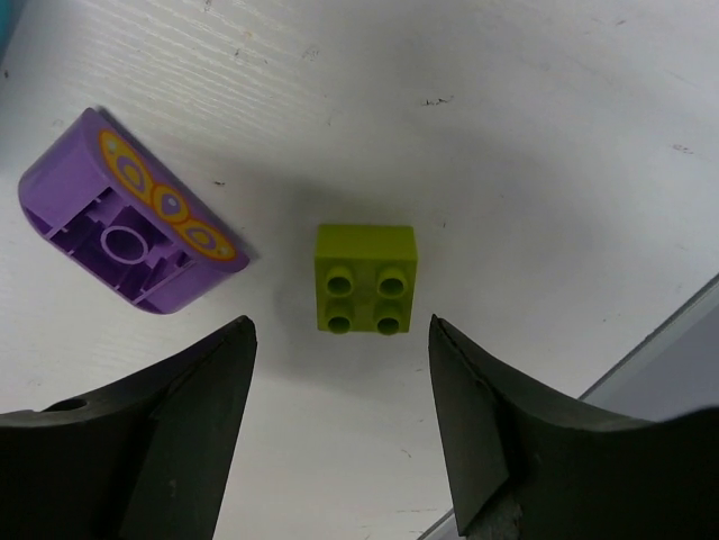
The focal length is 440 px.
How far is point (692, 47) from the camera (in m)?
0.115
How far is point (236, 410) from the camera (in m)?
0.127
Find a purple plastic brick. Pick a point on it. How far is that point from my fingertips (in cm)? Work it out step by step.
Where the fingertips would meet: at (341, 325), depth ≈ 14.9 cm
Purple plastic brick: at (98, 197), depth ≈ 11.7 cm
Forward = object depth - fingertip depth = 11.7 - 14.9 = -3.2 cm
Right of the fingertips ≈ -6.4 cm
Down from the fingertips ≈ -3.8 cm
Distance = √(forward² + right² + down²) = √((-3.2)² + (-6.4)² + (-3.8)²) = 8.1 cm
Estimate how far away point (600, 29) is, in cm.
11.2
